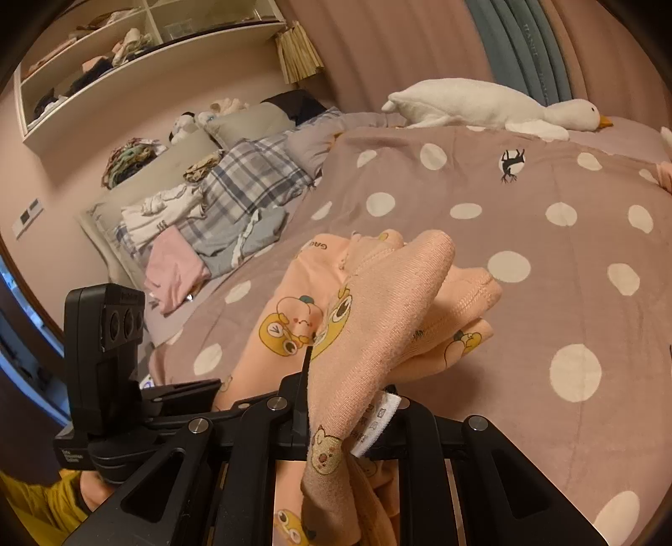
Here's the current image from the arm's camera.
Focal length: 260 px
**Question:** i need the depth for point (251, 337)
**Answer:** Around 16.7 cm.

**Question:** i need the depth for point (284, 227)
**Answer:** Around 73.0 cm.

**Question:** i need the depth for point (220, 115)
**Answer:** Around 106.9 cm.

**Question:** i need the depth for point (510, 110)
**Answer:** Around 46.1 cm.

